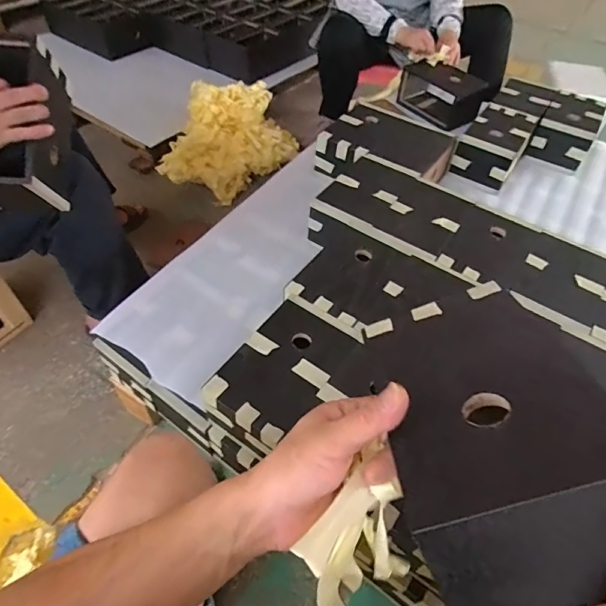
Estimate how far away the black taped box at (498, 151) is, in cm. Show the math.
Edge pixels: (507, 107), (474, 182)
True span ≈ 21.8 cm
Apparent span = √((507 - 474)² + (182 - 107)²) = 82 px
Focal length ≈ 440 px
Distance = focal length · true span / apparent span = 440 · 21.8 / 82 = 117.0 cm
